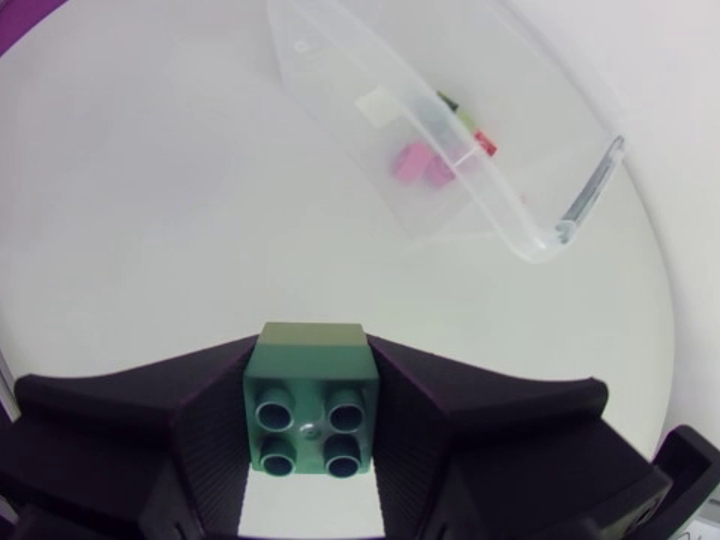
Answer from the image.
nearer item, the green duplo brick @ (308, 405) vs the surface at (324, 302): green duplo brick @ (308, 405)
more distant: the surface at (182, 401) or the surface at (170, 143): surface at (170, 143)
3D distance between the green duplo brick @ (308, 405) and the surface at (182, 401) (centimetres): 4.1
straight-line distance the surface at (170, 143) to the surface at (324, 302) (centimetres): 21.9
sensor-to-surface at (317, 506) distance (centimetres): 28.7
the surface at (180, 129) distance to camera (centimetres): 28.6
the surface at (363, 509) distance from lens (centimetres): 29.7
camera-to-surface at (246, 252) distance (centimetres): 29.2
